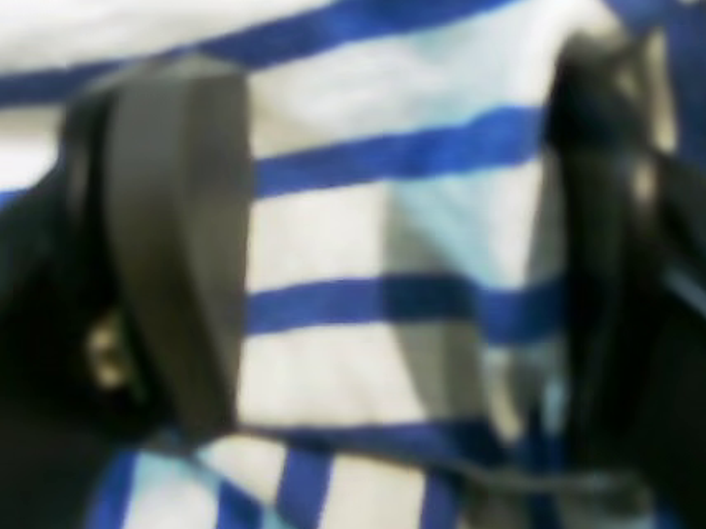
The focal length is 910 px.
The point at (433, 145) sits 4.1 inches from the camera.
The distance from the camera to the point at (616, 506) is 4.0 inches.
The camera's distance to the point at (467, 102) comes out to 4.0 inches.
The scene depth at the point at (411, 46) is 4.1 inches.
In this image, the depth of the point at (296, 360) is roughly 4.6 inches.
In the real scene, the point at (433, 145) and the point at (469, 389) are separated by 1.1 inches, point to point.
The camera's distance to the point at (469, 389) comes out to 4.2 inches.
